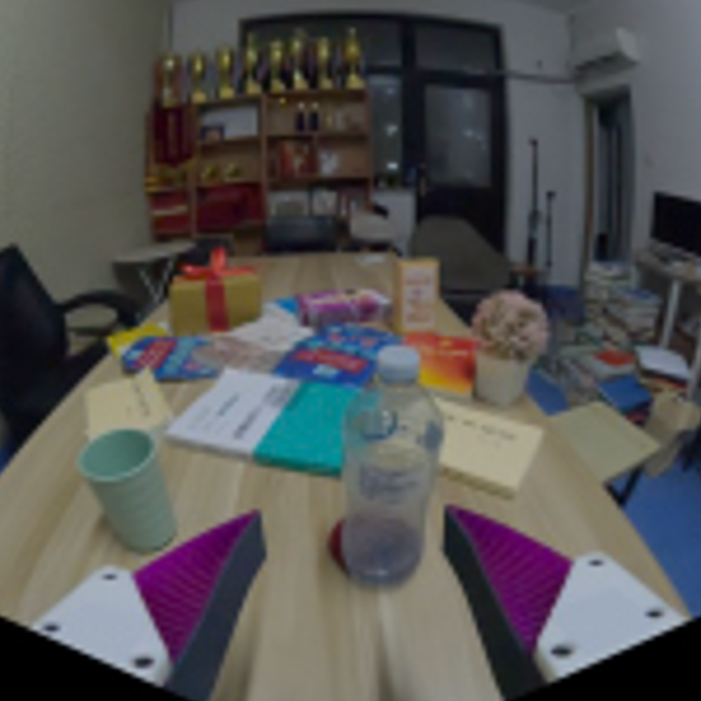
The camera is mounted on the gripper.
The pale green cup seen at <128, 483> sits 30 cm from the camera.
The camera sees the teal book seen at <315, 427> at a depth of 53 cm.
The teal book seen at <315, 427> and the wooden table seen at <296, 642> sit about 30 cm from each other.
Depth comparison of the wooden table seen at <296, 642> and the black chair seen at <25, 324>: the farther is the black chair.
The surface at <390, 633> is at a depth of 27 cm.
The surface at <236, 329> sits 85 cm from the camera.
